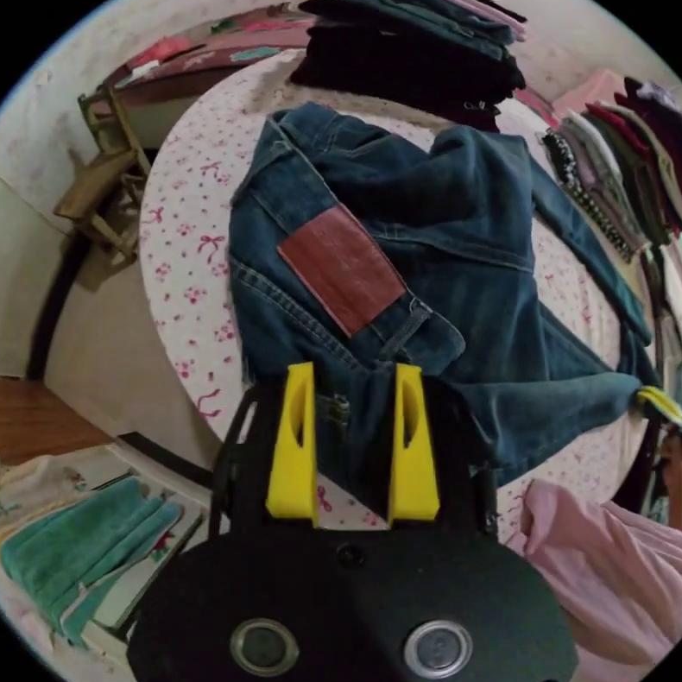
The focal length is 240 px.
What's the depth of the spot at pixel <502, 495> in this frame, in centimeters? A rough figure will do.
20 centimeters

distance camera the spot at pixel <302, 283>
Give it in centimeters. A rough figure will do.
18 centimeters

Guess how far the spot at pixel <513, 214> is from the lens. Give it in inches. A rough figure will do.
7 inches

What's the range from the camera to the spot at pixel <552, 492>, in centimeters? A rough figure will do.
20 centimeters

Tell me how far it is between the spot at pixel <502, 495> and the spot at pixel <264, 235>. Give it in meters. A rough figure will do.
0.35 meters

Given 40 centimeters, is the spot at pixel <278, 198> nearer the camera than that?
yes

